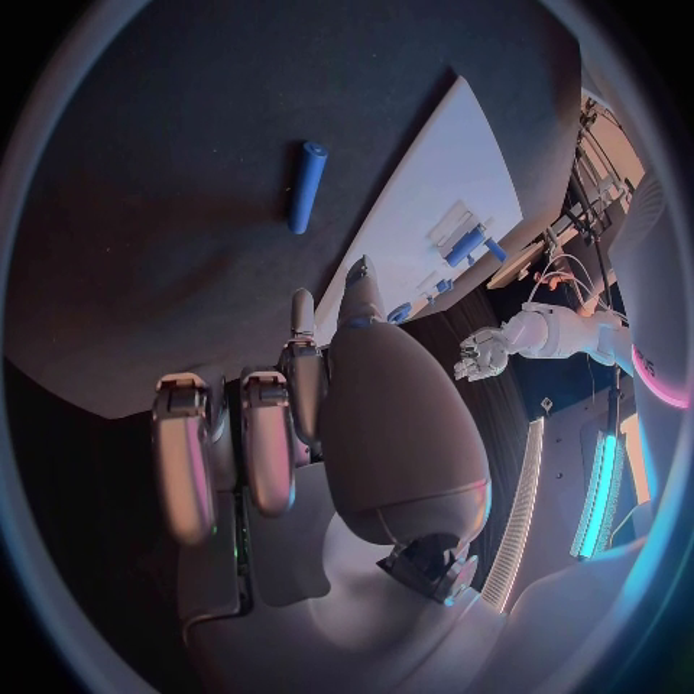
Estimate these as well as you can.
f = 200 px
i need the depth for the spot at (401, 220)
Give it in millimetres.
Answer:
170 mm
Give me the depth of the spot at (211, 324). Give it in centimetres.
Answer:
17.6 cm
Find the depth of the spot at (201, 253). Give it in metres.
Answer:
0.110 m
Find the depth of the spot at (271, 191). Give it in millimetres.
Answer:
103 mm
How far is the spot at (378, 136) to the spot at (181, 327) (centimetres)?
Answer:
21.0 cm
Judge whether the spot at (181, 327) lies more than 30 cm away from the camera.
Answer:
Nope
